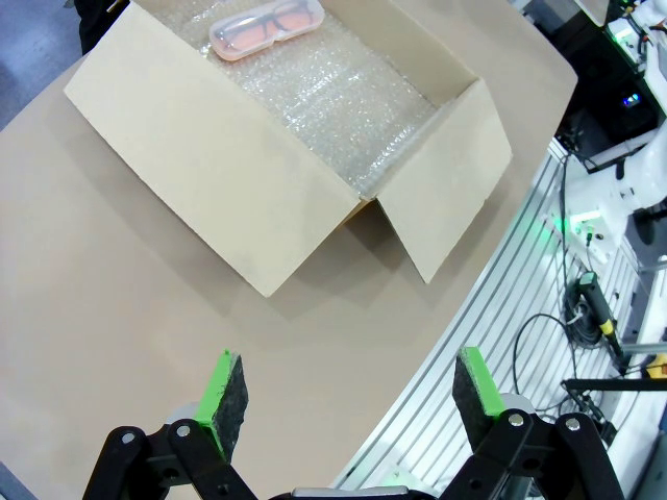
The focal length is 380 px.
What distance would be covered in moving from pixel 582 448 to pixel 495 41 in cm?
74.7

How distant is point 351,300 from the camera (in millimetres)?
427

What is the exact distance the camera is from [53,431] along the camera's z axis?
11.79 inches

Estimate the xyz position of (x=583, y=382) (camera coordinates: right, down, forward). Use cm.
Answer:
(48.5, 24.7, 59.1)

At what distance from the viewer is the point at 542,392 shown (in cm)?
66.5

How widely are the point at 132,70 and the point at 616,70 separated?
6.052ft

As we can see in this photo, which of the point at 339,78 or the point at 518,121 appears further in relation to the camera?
the point at 518,121

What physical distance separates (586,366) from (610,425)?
0.168 metres

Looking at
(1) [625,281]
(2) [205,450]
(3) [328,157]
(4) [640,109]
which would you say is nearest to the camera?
(2) [205,450]

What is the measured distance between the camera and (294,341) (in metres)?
0.400

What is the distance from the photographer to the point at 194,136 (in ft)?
1.088

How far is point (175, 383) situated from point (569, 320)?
76.9cm

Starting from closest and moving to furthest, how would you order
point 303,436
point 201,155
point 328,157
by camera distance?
1. point 201,155
2. point 303,436
3. point 328,157

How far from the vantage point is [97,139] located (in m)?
0.370

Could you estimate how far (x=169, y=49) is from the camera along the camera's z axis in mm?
316

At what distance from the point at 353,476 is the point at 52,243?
0.539 m

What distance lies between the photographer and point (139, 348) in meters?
0.350

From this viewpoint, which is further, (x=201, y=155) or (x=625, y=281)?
(x=625, y=281)

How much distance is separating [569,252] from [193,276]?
794 millimetres

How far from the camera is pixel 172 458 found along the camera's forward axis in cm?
8.6

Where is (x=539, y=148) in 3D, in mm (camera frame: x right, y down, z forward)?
(361, -188, 575)

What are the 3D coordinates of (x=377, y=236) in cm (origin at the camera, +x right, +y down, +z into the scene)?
(5.4, -2.2, 45.1)
